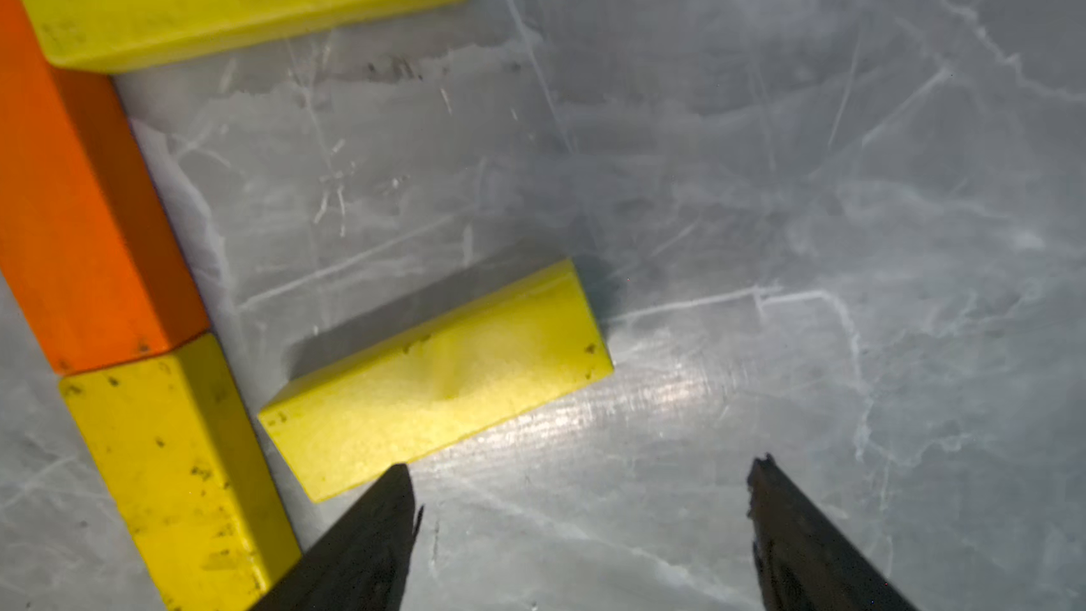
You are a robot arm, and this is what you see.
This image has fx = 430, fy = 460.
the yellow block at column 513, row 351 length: 4 in
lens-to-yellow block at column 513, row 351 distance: 4 in
